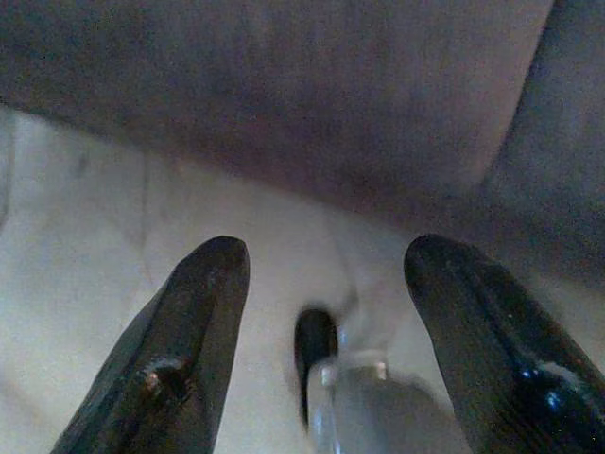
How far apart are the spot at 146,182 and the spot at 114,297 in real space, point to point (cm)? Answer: About 20.7 cm apart.
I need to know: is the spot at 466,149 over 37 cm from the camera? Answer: no
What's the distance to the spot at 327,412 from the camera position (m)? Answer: The spot at 327,412 sits about 0.318 m away.
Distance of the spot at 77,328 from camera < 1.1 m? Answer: yes
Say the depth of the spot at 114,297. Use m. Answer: The spot at 114,297 sits about 0.647 m away.
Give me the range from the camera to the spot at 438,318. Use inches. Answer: 3.4 in.
